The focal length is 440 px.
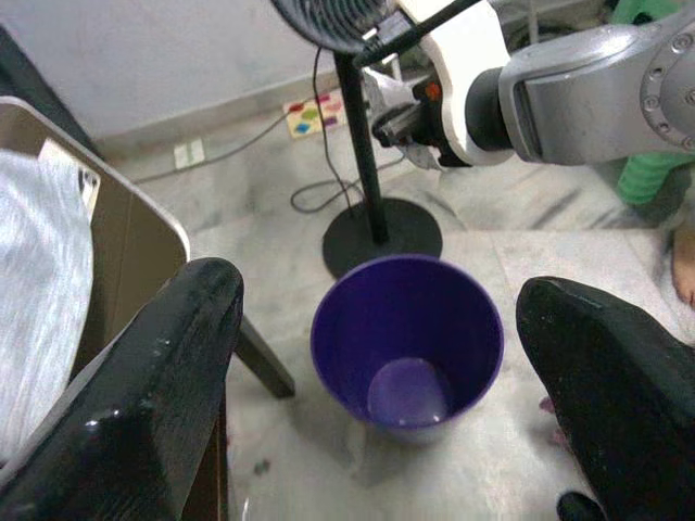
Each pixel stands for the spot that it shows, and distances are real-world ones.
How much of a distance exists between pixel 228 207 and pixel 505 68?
1.063 metres

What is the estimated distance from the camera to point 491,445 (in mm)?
793

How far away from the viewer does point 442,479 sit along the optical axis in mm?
774

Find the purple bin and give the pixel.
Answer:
(407, 340)

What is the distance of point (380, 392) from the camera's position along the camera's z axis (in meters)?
0.860

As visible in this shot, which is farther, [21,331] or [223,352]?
[21,331]

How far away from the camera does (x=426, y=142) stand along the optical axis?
30.4 centimetres

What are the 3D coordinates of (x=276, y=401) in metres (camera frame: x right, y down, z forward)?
(-0.146, 0.286, 0.892)

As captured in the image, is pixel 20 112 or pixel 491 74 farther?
pixel 20 112

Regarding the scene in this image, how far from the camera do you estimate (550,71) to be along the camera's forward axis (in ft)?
0.660

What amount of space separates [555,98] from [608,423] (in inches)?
6.78

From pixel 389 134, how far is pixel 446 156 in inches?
1.68

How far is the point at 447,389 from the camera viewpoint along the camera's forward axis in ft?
2.734

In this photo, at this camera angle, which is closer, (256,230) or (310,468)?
(310,468)

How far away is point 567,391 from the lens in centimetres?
8.3

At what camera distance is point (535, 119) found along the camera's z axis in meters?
0.215

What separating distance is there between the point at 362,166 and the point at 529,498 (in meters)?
0.668

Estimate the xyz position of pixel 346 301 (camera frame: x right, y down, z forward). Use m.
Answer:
(-0.002, 0.066, 0.713)
